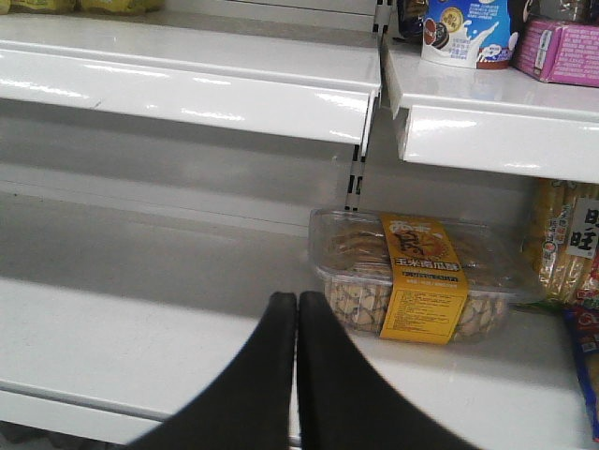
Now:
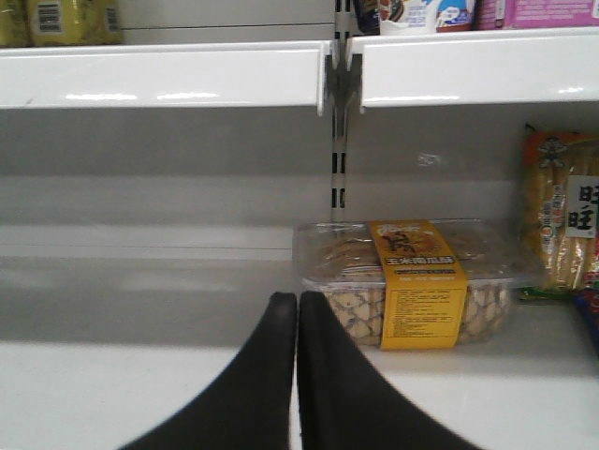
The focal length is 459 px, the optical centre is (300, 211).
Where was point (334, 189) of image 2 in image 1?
[352, 176]
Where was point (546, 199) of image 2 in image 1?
[553, 216]
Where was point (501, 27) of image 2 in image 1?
[538, 77]
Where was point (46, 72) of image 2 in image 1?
[115, 78]
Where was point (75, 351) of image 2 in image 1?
[99, 303]
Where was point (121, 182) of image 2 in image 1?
[149, 143]
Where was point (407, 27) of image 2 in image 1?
[449, 57]
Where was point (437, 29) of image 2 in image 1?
[477, 65]
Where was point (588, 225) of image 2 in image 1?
[589, 246]
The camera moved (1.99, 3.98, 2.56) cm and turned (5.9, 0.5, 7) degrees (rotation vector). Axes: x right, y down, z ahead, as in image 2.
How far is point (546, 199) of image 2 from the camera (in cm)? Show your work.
In image 1: (553, 216)
Lens distortion: small
Without the rotation = (553, 216) rotated by (-5.9, -0.5, -7) degrees = (550, 233)
Parallax in y = 233 - 199 = 34 px
Pixels from centre = 233 - 211 = 22 px
Depth = (focal length · move down - pixels from centre · move ahead) / parallax = (459 · 3.98 - 22 · 2.56) / 34 = (1826.82 - 56.32) / 34 = 1770.5 / 34 = 52.1 cm
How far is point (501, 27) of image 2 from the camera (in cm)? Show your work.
In image 1: (538, 77)
Lens distortion: small
Without the rotation = (538, 77) rotated by (-5.9, -0.5, -7) degrees = (512, 101)
Parallax in y = 101 - 27 = 74 px
Pixels from centre = 101 - 211 = -110 px
Depth = (focal length · move down - pixels from centre · move ahead) / parallax = (459 · 3.98 - (-110) · 2.56) / 74 = (1826.82 - (-281.6)) / 74 = 2108.42 / 74 = 28.5 cm
